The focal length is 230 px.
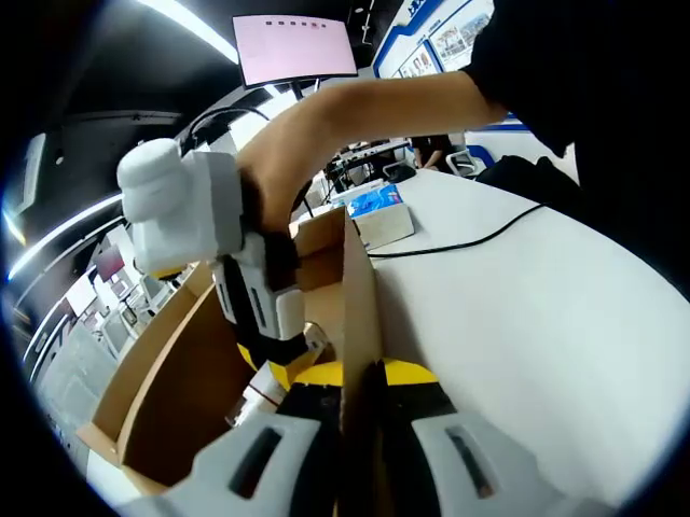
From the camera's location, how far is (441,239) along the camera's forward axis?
289mm

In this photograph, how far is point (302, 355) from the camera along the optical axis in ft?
0.48

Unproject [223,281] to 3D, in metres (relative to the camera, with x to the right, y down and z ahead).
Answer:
(-0.105, 0.016, 0.153)

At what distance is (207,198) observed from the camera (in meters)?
0.09

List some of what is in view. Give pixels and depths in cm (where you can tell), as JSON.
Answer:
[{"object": "white table", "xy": [539, 323], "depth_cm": 13.0}, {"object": "wall screen", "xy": [298, 49]}]

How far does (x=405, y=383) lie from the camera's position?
84 mm

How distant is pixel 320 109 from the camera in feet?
0.39

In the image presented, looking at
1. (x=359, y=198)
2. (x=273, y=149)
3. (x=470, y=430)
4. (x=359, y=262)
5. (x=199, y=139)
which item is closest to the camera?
(x=470, y=430)

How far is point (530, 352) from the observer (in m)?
0.12

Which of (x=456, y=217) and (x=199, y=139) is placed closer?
(x=456, y=217)

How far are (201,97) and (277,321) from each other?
4.15 m

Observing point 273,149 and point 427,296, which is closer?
point 273,149

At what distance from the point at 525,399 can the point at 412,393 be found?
0.296 ft

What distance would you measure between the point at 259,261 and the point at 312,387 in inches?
2.79

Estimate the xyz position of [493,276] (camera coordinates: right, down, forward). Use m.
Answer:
(0.130, 0.015, 0.195)

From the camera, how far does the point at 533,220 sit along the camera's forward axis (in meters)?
0.23

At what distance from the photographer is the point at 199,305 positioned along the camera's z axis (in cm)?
18.2

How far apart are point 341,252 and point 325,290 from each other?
55 mm
